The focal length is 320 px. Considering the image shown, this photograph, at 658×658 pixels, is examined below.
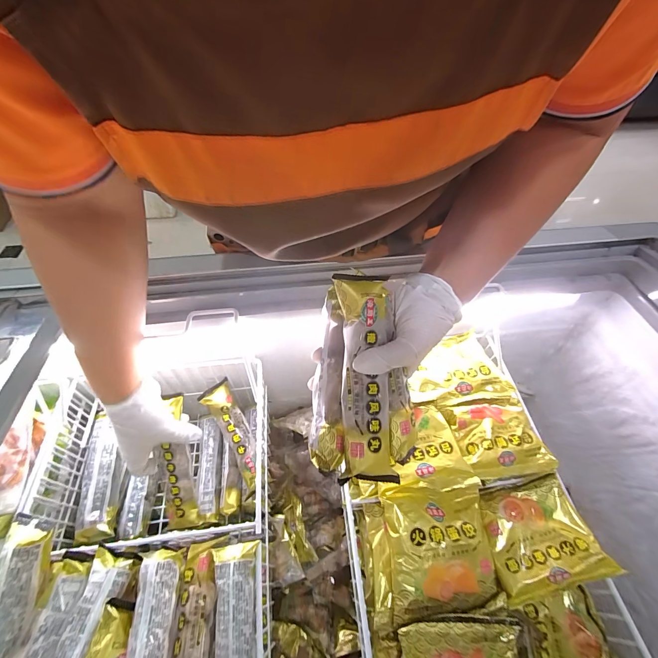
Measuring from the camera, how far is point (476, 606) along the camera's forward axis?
0.34 meters

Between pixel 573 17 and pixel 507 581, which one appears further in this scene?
pixel 507 581

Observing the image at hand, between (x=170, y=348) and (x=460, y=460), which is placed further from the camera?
(x=170, y=348)

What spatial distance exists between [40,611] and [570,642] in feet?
1.75

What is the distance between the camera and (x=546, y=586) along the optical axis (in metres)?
0.34

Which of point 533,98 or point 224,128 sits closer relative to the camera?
point 224,128

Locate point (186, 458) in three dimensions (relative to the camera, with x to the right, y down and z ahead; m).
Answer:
(-0.193, 0.175, 0.438)

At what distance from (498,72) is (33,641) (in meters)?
0.57

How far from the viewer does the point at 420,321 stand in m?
0.30

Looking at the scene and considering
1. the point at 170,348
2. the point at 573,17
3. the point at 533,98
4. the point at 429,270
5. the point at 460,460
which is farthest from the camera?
the point at 170,348

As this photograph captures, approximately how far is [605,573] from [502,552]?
10.2 cm

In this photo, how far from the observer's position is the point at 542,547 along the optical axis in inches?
13.90

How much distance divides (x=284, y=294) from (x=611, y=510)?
67.0 cm

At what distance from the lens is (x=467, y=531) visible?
35.7 cm

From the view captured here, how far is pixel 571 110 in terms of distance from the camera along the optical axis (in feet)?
0.80

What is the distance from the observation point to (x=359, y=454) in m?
0.28

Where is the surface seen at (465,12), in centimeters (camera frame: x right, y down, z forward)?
(5.8, -13.4, 13.7)

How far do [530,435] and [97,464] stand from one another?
59.2cm

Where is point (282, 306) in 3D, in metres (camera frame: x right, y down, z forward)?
(-0.064, -0.032, 0.451)

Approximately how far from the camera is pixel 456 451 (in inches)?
15.80

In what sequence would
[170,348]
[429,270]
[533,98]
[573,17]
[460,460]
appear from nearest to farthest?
[573,17] < [533,98] < [429,270] < [460,460] < [170,348]

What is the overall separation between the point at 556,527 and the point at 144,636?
1.432ft

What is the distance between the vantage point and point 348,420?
28.6 centimetres
